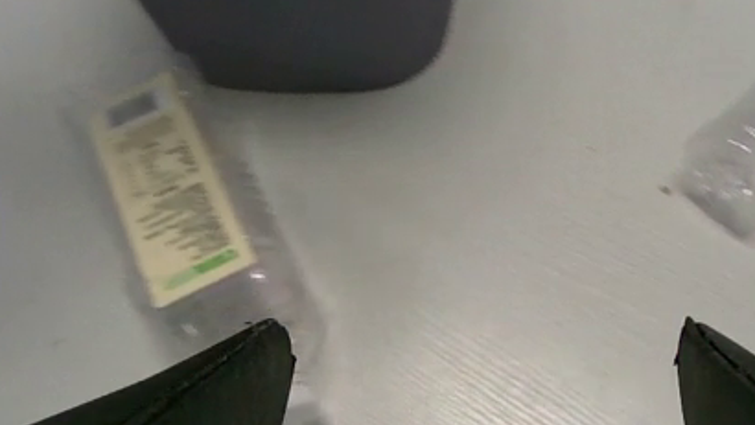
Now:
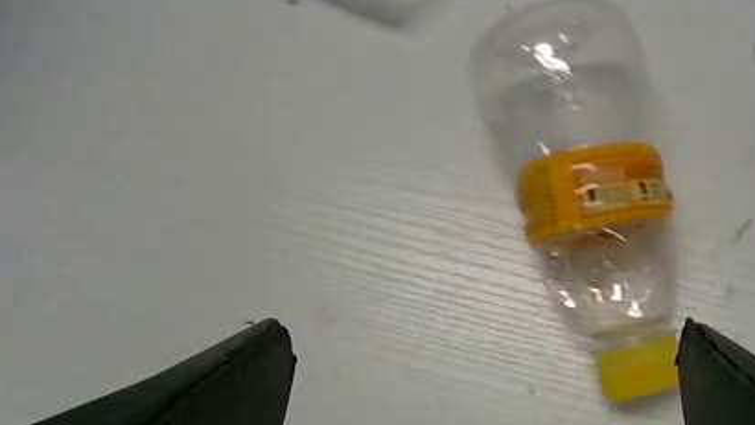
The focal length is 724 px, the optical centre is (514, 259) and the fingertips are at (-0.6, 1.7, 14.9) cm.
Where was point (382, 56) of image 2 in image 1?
[730, 256]
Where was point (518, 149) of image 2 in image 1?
out of view
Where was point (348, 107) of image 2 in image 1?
[696, 285]
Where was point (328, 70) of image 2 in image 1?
[686, 252]
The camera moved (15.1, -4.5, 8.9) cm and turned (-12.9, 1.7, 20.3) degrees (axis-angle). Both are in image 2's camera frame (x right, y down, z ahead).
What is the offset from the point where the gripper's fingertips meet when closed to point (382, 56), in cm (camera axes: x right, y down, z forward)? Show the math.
Match in image 1: (730, 256)
Lens distortion: small
Without the rotation = (730, 256) rotated by (12.9, -1.7, -20.3) degrees = (671, 20)
Shift in x = 671 - 382 = 289 px
Pixels from centre = 671 - 514 = 157 px
Depth = (focal length * move right - pixels from centre * move ahead) / shift = (724 * 15.1 - 157 * 8.9) / 289 = (10932.4 - 1397.3) / 289 = 9535.1 / 289 = 33.0 cm
Right of the camera = (x - centre x) * depth / focal length = (382 - 514) * 33.0 / 724 = -6.0 cm
Down from the camera = (y - centre y) * depth / focal length = (56 - 259) * 33.0 / 724 = -9.3 cm
From the fingertips = (right, down, depth) - fingertips = (-6.0, -9.3, 33.0) - (-0.6, 1.7, 14.9) = (-5.4, -11.0, 18.1) cm
Is that point where the fingertips would close? no
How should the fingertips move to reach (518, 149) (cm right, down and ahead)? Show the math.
Match in image 1: out of view, so can't triangulate
Depth: about 29.9 cm
Right of the camera = (x - centre x) * depth / focal length = (518 - 514) * 29.9 / 724 = 0.2 cm
Down from the camera = (y - centre y) * depth / focal length = (149 - 259) * 29.9 / 724 = -4.5 cm
From the fingertips = (right, down, depth) - fingertips = (0.2, -4.5, 29.9) - (-0.6, 1.7, 14.9) = (0.8, -6.2, 15.0) cm
Is that point where the fingertips would close? no
